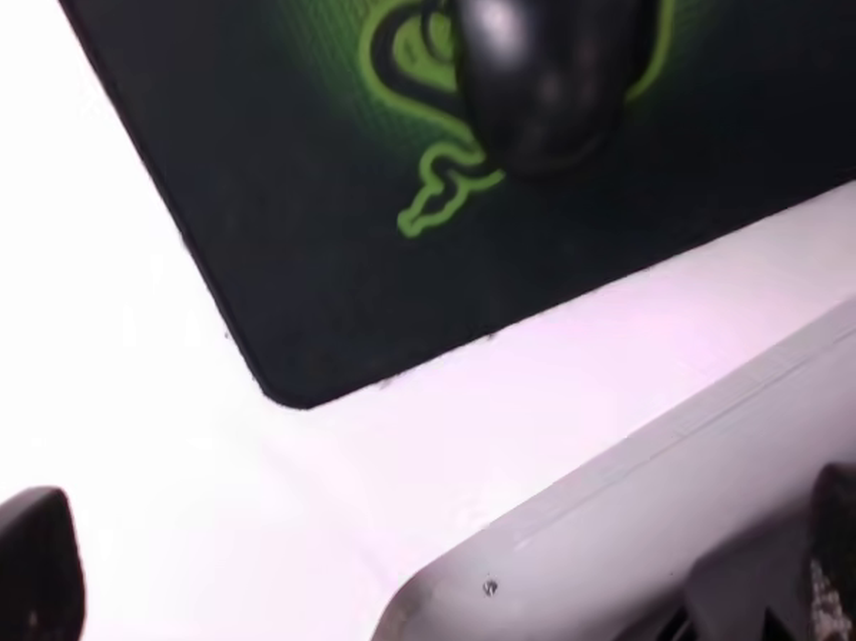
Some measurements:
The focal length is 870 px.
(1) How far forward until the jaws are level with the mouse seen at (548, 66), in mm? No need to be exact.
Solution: 166 millimeters
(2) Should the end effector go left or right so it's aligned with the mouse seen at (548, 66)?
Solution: right
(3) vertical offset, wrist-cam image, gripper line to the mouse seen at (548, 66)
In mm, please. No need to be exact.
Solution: 46 millimeters up
